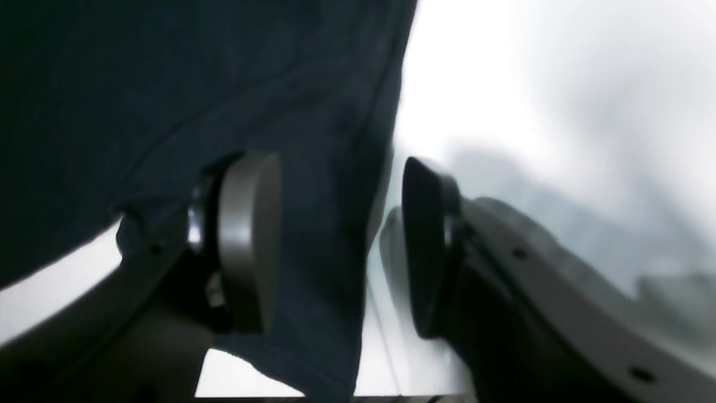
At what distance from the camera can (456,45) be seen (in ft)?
0.48

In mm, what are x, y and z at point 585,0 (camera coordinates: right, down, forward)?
(66, -59, 128)

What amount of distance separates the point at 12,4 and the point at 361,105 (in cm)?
29.1

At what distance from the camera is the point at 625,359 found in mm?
57

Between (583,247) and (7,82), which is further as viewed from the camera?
(7,82)

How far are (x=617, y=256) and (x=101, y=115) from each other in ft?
0.90

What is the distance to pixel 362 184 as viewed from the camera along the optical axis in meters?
0.17

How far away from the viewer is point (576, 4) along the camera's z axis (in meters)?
0.13

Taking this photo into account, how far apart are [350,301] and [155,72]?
0.16 metres

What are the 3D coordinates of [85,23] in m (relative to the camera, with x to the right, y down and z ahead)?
(-0.163, -0.106, 0.244)

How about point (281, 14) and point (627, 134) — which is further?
point (281, 14)

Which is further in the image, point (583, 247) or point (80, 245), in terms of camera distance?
point (80, 245)

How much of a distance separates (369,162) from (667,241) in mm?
98

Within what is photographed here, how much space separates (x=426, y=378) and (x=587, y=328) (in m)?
0.11

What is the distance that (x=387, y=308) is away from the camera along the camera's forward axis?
169 millimetres

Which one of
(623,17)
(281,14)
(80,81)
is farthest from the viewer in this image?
(80,81)

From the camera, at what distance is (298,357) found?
193 millimetres

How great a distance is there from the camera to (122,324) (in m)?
0.06

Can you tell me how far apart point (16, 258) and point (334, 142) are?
1.094 ft

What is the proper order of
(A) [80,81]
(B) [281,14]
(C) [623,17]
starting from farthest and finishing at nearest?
1. (A) [80,81]
2. (B) [281,14]
3. (C) [623,17]

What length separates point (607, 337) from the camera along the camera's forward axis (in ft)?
0.20

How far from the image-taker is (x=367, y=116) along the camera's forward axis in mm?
164

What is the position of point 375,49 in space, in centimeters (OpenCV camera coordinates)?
(0.6, -5.7, 15.9)
